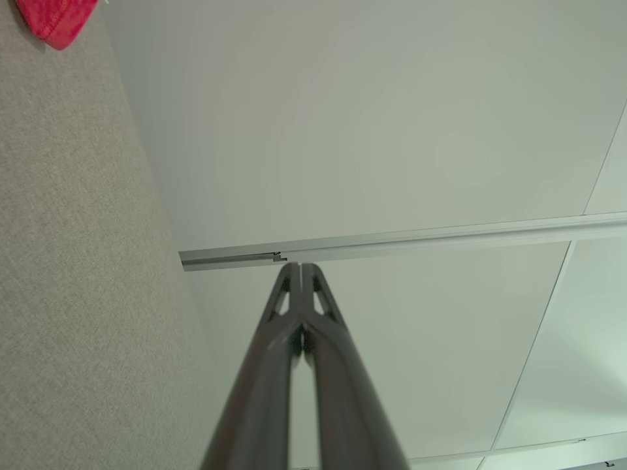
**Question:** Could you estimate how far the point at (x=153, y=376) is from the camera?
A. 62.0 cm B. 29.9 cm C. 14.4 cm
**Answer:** B. 29.9 cm

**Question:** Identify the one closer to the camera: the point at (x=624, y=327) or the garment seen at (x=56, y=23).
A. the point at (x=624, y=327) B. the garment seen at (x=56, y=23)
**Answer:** B. the garment seen at (x=56, y=23)

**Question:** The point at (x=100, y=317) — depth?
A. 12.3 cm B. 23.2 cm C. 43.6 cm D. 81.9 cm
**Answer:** B. 23.2 cm

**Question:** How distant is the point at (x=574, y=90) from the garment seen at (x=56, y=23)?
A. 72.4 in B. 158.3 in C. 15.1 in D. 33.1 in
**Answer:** D. 33.1 in

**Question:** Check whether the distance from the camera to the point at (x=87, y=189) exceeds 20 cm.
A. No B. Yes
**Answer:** B. Yes

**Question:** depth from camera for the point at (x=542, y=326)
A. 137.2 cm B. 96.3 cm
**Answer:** B. 96.3 cm

